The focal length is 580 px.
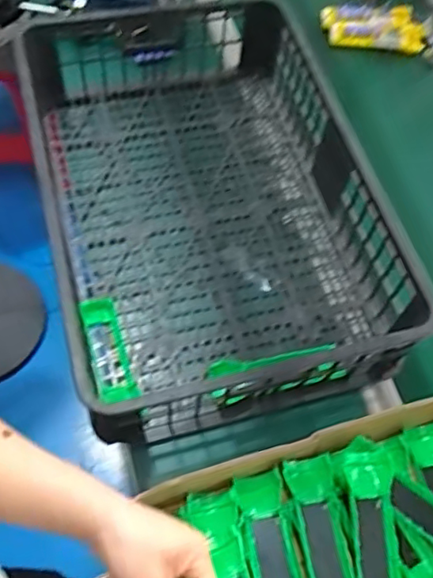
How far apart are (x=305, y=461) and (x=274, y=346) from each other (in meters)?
0.157

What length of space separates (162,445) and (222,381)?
5.79 inches

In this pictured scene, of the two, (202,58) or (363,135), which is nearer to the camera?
(202,58)

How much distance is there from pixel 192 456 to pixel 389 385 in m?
0.268

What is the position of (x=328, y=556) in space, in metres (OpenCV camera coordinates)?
(0.115, 0.276, 0.594)

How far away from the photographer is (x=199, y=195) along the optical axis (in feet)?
2.855

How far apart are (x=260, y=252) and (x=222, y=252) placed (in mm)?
54

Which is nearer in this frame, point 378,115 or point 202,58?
point 202,58

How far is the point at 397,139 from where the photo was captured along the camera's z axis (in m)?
1.166

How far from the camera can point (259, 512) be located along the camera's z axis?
0.613 meters

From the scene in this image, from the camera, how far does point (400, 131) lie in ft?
3.781

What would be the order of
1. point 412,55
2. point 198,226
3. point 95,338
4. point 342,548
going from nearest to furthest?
point 342,548 → point 95,338 → point 198,226 → point 412,55

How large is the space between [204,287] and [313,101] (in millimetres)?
306

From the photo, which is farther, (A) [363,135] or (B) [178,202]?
(A) [363,135]

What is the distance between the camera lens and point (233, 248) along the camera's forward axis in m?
0.826

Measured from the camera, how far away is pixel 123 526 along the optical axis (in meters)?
0.413

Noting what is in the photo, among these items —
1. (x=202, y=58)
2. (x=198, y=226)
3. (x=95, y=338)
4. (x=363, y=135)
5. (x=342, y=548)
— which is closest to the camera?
(x=342, y=548)

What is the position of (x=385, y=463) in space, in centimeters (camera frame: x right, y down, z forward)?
(18.2, 18.8, 62.2)

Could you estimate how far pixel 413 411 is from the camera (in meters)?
0.655

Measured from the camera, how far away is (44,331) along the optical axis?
1.542 meters

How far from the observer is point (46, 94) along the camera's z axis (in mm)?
936

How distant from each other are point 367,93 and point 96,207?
60.3cm

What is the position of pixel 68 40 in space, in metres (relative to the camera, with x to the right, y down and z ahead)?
(-0.226, -0.378, 0.898)
